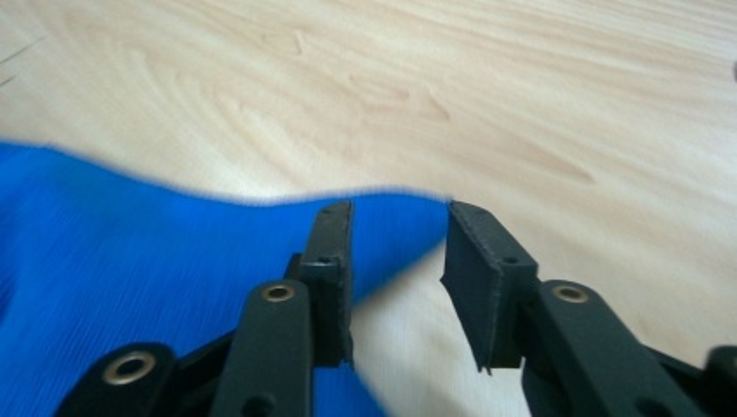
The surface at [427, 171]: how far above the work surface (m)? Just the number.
0.000

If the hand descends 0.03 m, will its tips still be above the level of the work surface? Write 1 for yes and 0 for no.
1

